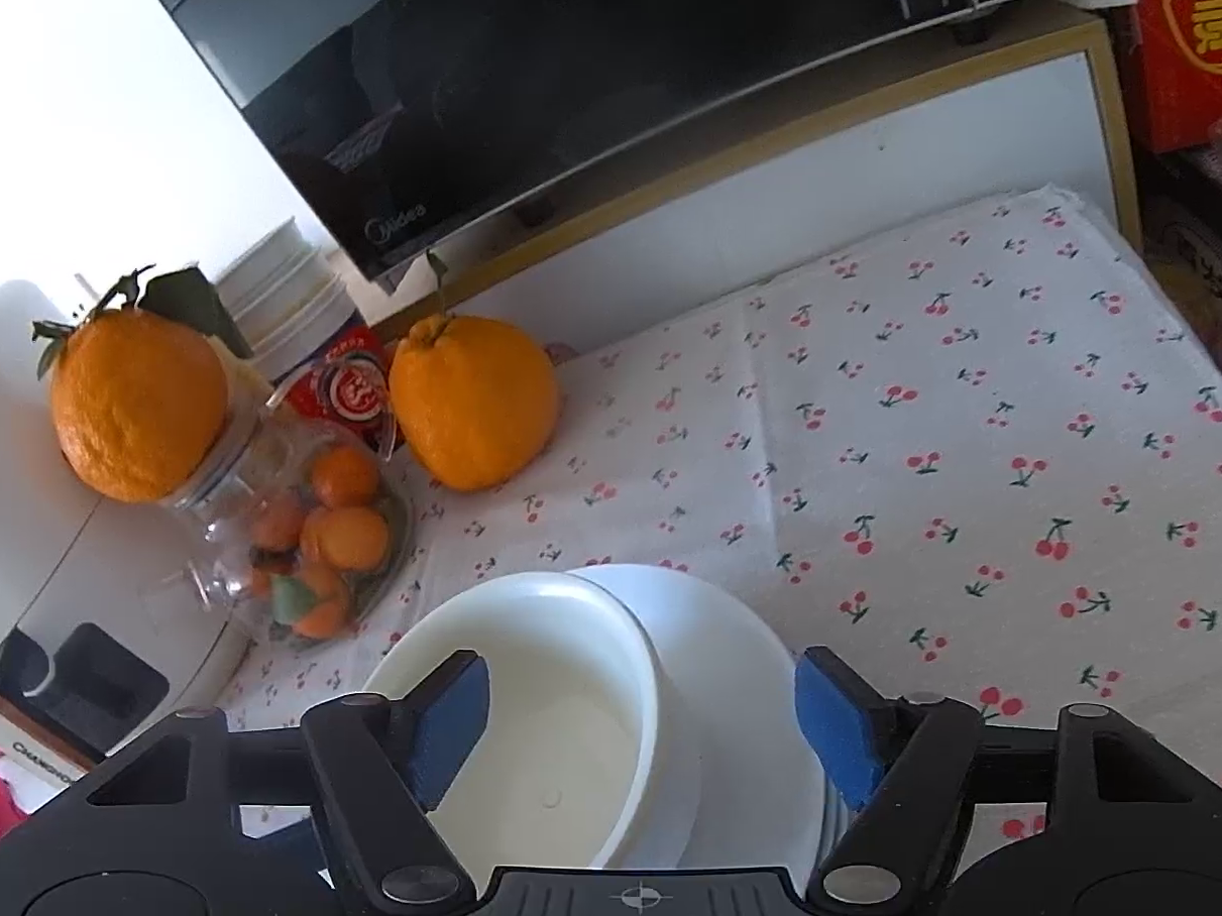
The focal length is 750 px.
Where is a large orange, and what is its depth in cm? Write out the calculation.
Location: (475, 394)
Opposite edges: (436, 316), (515, 474)
Size in pixels = sqrt((515 - 436)**2 + (474 - 316)**2) = 177 px
True size ~ 9.5 cm
Depth = focal length * true size / size in pixels = 750 * 9.5 / 177 = 40.3 cm
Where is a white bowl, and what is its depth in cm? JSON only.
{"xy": [581, 773], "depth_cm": 21.7}
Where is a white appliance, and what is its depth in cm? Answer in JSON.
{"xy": [54, 599], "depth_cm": 33.2}
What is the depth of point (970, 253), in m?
0.361
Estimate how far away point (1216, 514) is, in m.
0.202
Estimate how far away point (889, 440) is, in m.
0.307
